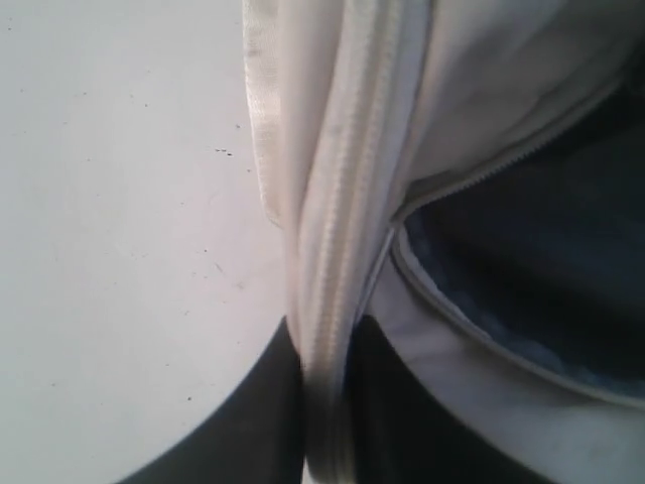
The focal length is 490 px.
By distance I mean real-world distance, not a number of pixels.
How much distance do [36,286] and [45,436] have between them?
0.338 ft

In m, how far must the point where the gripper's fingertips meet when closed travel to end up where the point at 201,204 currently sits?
0.19

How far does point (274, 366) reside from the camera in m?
0.09

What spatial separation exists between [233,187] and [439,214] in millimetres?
122

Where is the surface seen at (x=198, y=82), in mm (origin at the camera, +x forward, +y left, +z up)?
(272, 67, 75)

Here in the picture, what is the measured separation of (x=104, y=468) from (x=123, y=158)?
0.21 m

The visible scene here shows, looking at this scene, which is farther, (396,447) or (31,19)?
(31,19)

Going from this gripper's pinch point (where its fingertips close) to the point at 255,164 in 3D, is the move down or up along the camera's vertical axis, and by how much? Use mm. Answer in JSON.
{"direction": "up", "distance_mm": 63}

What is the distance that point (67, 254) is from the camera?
29.6 cm

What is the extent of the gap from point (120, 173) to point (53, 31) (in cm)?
8.1

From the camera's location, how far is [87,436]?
32.4 cm

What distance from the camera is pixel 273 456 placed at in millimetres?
66

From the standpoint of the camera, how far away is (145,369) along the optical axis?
31.5 centimetres

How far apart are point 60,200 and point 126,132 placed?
0.06 m

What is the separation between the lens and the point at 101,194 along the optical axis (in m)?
0.29

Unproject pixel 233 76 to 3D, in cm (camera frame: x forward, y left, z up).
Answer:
(27.1, 4.8, 7.8)

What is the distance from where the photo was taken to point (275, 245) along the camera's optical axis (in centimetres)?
29.3

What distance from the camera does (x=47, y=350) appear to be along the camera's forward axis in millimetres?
311

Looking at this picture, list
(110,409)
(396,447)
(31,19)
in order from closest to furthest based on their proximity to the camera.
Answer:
1. (396,447)
2. (31,19)
3. (110,409)

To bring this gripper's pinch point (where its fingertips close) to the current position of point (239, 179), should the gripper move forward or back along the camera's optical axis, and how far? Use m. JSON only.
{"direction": "forward", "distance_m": 0.165}

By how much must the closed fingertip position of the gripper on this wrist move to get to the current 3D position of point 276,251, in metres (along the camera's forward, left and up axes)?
(0.174, 0.028, 0.013)

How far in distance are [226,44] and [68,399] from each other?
0.24 meters

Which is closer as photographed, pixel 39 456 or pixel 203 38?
pixel 203 38

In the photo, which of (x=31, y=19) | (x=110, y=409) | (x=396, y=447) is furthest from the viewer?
(x=110, y=409)

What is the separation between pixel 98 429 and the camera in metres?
0.32

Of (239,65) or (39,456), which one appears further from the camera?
(39,456)

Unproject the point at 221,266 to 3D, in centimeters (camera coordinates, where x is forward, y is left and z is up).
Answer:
(29.7, 6.0, -2.8)
